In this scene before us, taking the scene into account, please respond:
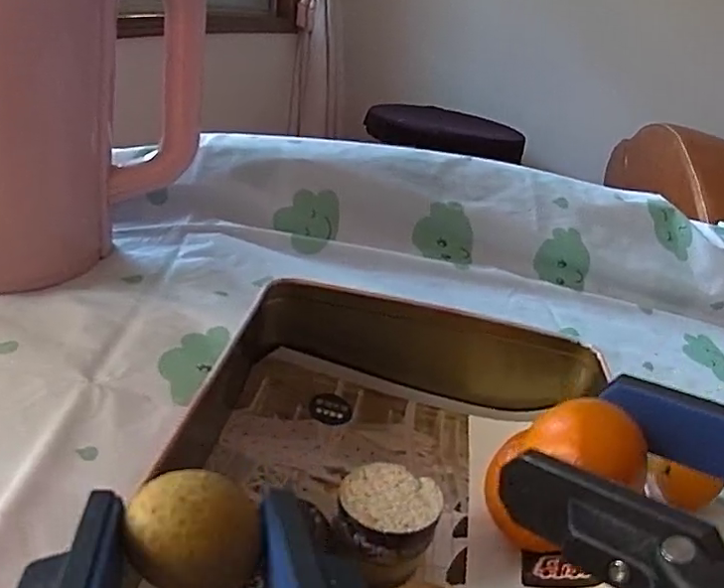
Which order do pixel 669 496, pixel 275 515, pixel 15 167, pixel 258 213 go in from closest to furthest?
pixel 275 515, pixel 669 496, pixel 15 167, pixel 258 213

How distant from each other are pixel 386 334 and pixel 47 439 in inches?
5.89

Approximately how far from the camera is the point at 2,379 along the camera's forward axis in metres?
0.230

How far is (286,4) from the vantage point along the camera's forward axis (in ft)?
7.223

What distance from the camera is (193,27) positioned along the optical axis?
0.331 metres

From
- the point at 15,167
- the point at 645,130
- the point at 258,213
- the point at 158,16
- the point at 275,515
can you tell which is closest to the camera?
the point at 275,515

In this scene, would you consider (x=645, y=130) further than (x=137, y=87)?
Yes

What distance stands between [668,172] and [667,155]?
2.31 inches

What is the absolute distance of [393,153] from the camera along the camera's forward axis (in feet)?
1.497

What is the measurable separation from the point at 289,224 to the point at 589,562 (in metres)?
0.333

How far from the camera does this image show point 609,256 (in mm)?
440

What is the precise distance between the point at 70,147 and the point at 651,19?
8.422 feet

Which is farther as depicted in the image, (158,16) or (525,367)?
(158,16)

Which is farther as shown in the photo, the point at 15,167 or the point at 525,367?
the point at 15,167

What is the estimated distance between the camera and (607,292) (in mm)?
439

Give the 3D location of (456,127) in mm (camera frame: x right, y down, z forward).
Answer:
(360, -592, 2125)

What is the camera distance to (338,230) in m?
0.420

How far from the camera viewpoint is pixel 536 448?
0.139m

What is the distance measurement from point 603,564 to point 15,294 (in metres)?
0.316

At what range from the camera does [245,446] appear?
0.225m

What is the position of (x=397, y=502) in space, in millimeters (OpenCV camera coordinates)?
(13, 61, 174)

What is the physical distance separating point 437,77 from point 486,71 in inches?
8.45

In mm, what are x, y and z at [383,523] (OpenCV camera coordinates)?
(8, 64, 165)
